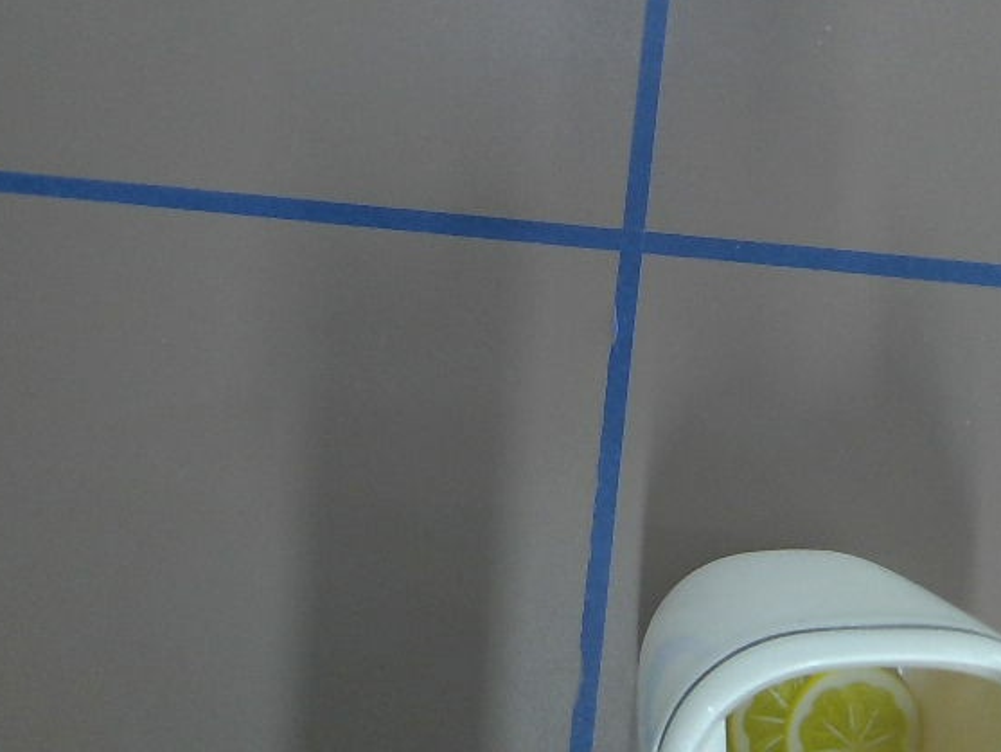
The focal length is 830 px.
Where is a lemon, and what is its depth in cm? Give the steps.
Position in the image: (859, 707)
Edge pixels: (791, 709), (915, 709)
Apparent size = 915 - 791 = 124 px
Physical size ≈ 5.3 cm
Distance from the camera = focal length × physical size / apparent size = 830 × 5.3 / 124 = 35.5 cm
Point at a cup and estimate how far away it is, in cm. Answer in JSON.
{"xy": [762, 617], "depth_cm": 26.1}
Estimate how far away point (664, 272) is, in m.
0.375
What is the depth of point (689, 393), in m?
0.372
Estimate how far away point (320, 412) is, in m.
0.379
